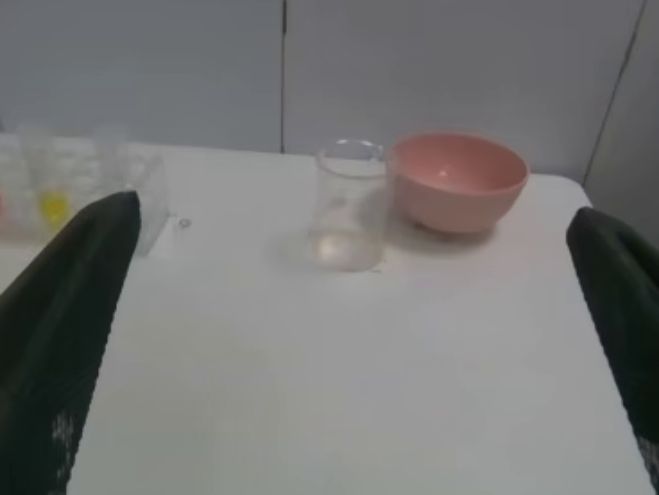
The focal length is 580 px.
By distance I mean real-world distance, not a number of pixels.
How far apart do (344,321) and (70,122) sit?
510 millimetres

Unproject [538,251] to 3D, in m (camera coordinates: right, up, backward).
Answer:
(0.216, -0.005, -0.615)

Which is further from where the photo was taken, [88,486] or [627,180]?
[627,180]

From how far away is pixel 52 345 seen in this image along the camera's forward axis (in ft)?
0.268

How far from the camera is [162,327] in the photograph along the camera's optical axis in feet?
1.619

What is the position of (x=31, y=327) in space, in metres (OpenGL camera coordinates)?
(-0.043, -0.012, -0.082)

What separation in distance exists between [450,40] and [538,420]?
17.42 inches

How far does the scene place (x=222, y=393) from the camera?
0.438 meters

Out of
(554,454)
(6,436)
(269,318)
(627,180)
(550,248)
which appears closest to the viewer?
(6,436)

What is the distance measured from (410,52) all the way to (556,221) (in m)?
0.257

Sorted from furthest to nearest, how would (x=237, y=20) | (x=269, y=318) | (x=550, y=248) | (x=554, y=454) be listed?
1. (x=237, y=20)
2. (x=550, y=248)
3. (x=269, y=318)
4. (x=554, y=454)

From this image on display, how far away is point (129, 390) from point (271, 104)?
428mm

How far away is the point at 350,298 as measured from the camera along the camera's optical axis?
53.8cm

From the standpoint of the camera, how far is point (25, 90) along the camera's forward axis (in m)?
0.754

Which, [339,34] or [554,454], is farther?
[339,34]

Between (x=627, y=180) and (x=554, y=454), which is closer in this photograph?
(x=554, y=454)

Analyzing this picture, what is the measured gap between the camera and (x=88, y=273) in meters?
0.094

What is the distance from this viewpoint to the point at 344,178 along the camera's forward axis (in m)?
0.558

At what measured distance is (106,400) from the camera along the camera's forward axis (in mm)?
425

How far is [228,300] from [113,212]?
424mm

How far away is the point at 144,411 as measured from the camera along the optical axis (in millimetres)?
420

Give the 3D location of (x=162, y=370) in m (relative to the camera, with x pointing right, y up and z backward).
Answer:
(-0.132, -0.097, -0.453)

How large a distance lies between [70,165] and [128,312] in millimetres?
285
